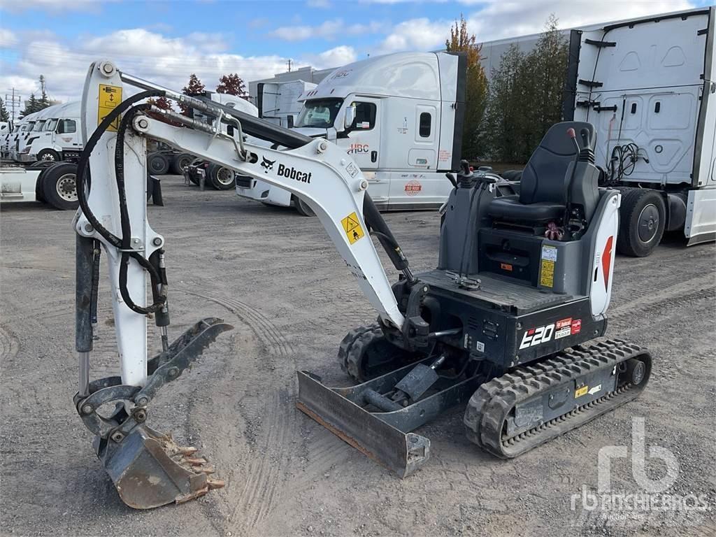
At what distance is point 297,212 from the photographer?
14.9 m

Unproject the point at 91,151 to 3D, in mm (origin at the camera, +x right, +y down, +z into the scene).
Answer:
(-1331, -586, 3115)

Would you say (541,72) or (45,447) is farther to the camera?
(541,72)

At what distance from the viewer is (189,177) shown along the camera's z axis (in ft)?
68.8

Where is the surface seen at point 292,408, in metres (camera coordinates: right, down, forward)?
(-0.50, 1.06, 4.73)

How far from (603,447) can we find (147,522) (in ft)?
9.64

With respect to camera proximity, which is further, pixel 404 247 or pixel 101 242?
pixel 404 247

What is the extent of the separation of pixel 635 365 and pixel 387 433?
2.31 meters

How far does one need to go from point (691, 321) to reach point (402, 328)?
4.35 meters

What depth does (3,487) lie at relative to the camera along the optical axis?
362 centimetres

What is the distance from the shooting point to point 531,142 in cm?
2439

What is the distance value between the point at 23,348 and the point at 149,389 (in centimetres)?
305

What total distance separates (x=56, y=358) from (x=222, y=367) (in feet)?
4.93

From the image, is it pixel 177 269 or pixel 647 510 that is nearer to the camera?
pixel 647 510

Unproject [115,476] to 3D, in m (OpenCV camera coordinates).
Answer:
(-1.27, 1.09, 3.27)

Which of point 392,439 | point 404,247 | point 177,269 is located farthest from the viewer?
point 404,247

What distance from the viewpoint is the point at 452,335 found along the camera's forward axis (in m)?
4.54

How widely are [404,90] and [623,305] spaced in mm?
8220

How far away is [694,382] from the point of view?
5340 millimetres

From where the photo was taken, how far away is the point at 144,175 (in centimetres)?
328

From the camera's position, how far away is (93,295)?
332 centimetres

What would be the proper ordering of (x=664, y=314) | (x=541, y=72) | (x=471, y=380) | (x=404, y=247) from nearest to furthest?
1. (x=471, y=380)
2. (x=664, y=314)
3. (x=404, y=247)
4. (x=541, y=72)

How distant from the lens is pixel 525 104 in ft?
79.5
